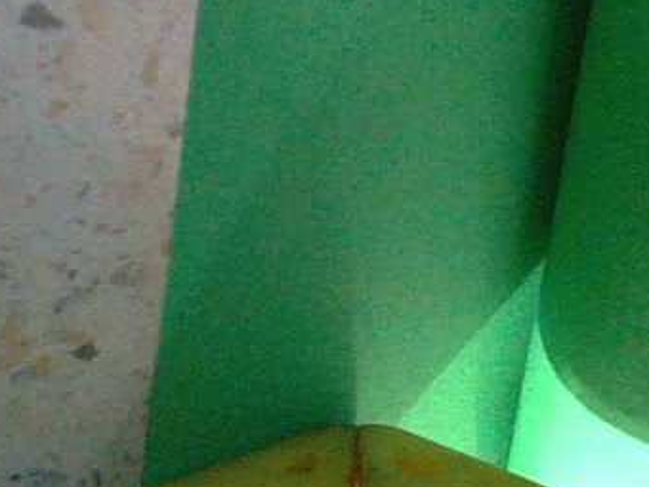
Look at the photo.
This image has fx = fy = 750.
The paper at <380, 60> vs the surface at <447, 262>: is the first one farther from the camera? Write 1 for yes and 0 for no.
0
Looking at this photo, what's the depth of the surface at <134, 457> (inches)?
2.8
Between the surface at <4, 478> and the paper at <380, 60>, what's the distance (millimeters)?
49
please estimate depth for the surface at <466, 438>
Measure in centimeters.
11.7
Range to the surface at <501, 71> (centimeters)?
8.3
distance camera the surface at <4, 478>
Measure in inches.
2.5
